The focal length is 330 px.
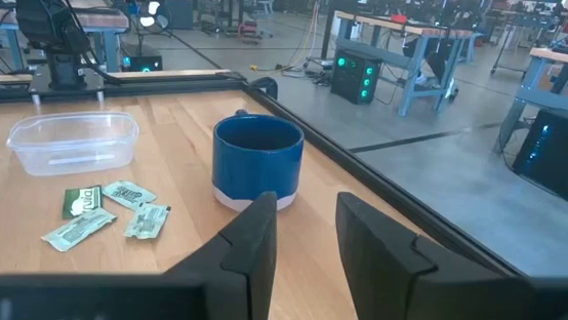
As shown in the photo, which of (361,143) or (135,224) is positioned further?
(361,143)

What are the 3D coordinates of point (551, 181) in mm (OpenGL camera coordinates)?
(1744, -137, -2213)

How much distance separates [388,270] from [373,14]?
3.534 meters

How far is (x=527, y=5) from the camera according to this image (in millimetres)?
3828

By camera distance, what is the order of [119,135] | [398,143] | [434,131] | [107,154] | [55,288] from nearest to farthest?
[55,288] → [107,154] → [119,135] → [398,143] → [434,131]

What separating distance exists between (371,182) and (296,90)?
3.228m

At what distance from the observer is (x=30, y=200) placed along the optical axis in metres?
0.349

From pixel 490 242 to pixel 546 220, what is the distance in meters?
0.514

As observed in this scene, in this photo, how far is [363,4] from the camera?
344.2 centimetres

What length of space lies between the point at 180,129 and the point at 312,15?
452.7cm

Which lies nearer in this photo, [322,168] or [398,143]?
[322,168]

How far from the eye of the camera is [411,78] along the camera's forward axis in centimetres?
308.1

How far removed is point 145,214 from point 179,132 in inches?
8.48

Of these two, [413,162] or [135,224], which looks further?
[413,162]

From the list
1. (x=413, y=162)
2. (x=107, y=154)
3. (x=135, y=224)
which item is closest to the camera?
(x=135, y=224)

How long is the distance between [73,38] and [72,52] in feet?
0.092

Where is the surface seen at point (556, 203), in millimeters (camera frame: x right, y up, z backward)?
(1657, -265, -2064)

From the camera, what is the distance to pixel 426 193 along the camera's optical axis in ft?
6.577

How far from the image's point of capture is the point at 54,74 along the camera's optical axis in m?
0.596

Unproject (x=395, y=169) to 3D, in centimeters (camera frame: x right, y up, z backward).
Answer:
(73.5, -6.4, -222.7)

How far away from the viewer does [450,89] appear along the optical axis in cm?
356.4

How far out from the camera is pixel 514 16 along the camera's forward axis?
3849 mm

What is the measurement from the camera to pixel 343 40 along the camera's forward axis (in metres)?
3.588
